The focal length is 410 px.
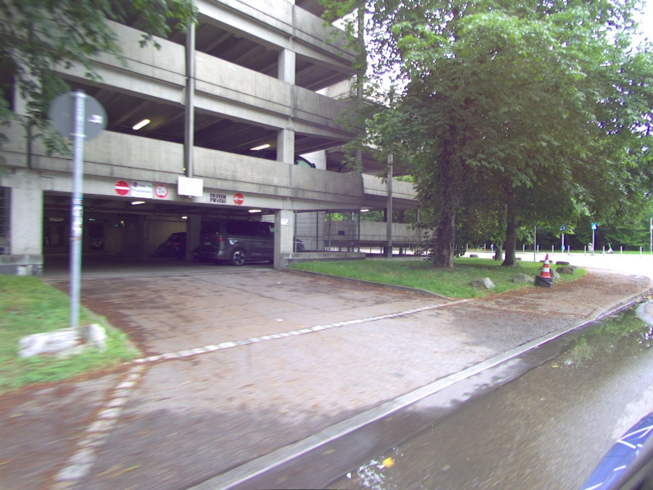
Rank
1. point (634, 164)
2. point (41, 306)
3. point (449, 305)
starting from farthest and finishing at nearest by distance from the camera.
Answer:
point (634, 164) > point (449, 305) > point (41, 306)

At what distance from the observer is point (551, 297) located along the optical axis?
10.5m

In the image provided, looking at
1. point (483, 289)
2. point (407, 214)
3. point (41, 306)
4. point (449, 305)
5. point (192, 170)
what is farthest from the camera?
point (407, 214)

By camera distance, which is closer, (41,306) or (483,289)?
(41,306)

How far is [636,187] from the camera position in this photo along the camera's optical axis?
14957 millimetres

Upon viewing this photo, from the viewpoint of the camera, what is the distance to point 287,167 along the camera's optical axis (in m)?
14.6

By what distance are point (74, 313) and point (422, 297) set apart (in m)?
7.03

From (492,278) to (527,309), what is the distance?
488 centimetres

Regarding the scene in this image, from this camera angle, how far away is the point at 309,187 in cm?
1535

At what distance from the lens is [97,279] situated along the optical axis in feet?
33.3

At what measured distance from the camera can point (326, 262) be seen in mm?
15057

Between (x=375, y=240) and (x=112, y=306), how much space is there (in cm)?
2055

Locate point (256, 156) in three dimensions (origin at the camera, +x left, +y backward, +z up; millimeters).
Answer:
(2670, -15284, 3262)

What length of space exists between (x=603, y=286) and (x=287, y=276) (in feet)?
33.8

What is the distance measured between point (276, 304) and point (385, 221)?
1969cm

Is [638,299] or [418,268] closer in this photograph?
[638,299]

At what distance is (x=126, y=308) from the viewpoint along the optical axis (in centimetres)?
691

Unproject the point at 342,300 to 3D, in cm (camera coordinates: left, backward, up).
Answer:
(-34, -877, -114)

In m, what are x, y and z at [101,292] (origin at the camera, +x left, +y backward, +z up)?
(4.75, -8.34, -0.97)

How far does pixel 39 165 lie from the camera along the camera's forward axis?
30.4ft

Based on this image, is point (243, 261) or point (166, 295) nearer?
point (166, 295)

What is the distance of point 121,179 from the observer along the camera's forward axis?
1074 cm

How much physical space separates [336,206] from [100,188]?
29.3 feet
